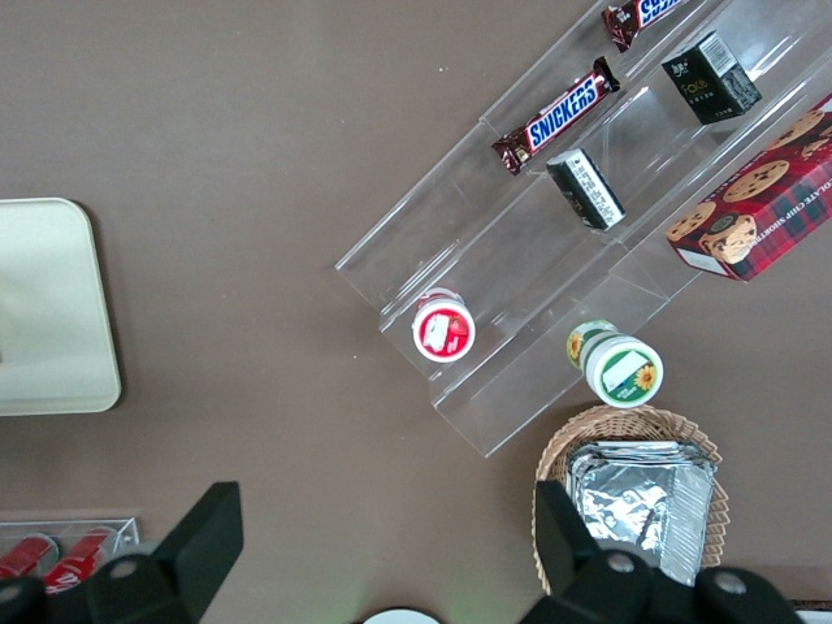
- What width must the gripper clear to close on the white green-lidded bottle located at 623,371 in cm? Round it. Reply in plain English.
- Best guess: 5 centimetres.
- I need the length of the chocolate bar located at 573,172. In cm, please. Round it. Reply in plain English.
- 7 centimetres, roughly.
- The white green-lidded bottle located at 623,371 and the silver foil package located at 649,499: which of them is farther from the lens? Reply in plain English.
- The silver foil package lies farther out.
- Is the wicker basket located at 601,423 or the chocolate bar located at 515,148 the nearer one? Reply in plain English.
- Going with the chocolate bar.
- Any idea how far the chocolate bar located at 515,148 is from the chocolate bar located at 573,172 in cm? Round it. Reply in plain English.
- About 10 centimetres.
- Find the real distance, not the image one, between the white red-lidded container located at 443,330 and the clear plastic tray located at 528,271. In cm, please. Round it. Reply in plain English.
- About 23 centimetres apart.
